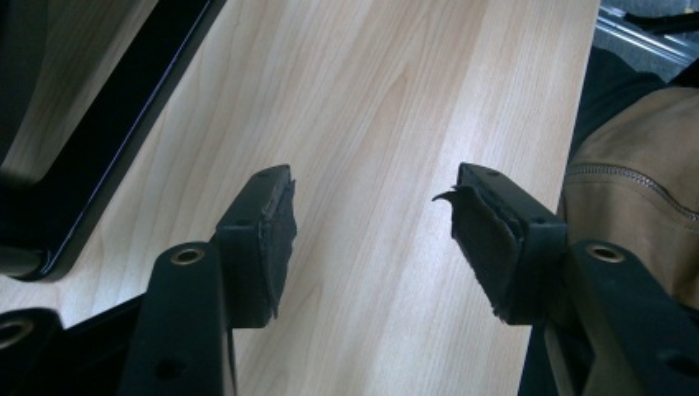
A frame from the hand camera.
Input: Tell me how far into the scene the spot at pixel x=261, y=141 sits, measured from the camera. In centimetres, please.
Output: 21.3 cm.
Input: I'd like the distance from the camera to the spot at pixel x=394, y=43. In centimetres, please.
Output: 24.0 cm.
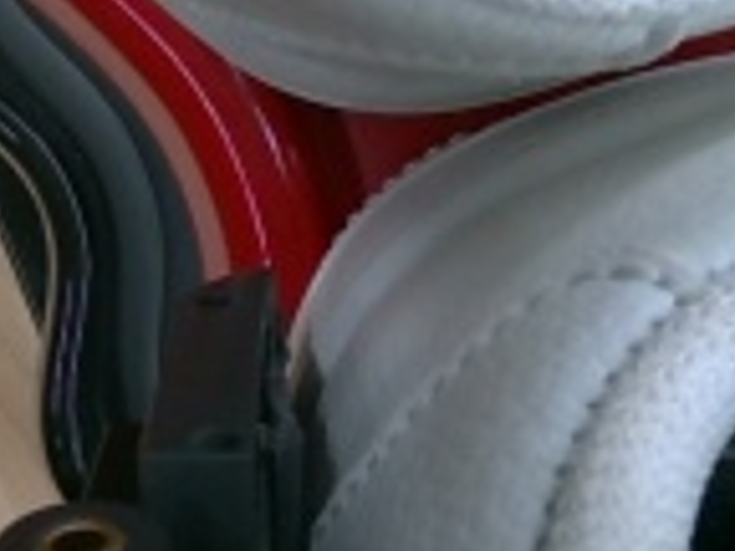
Input: Tell me how far into the scene the spot at pixel x=17, y=33 sits, measured from the camera. In centimetres, please.
Output: 33.8 cm.
Input: I'd like the distance from the camera to the spot at pixel x=701, y=374. In centimetres, please.
Output: 7.1 cm.
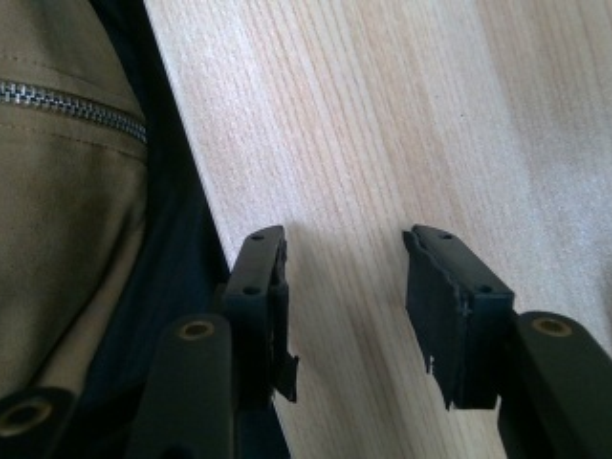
Input: Tell me how far into the scene the spot at pixel x=394, y=98 sits, measured from the camera. In centimetres, please.
Output: 10.9 cm.
Input: I'd like the distance from the camera to the spot at pixel x=213, y=320. In centimetres, please.
Output: 6.9 cm.
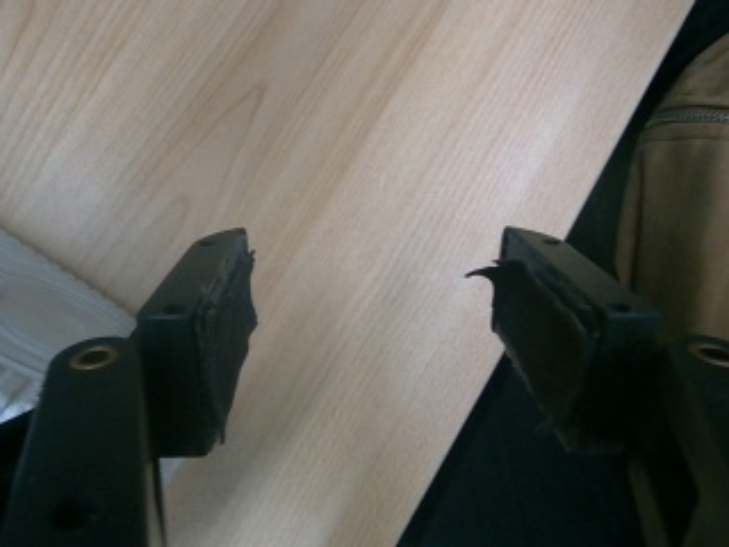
Input: Tell me how far into the scene the spot at pixel x=445, y=128 sits, measured from the camera. In centimetres, please.
Output: 18.6 cm.
Input: I'd like the distance from the camera to the spot at pixel x=497, y=78. In centimetres, please.
Output: 19.0 cm.
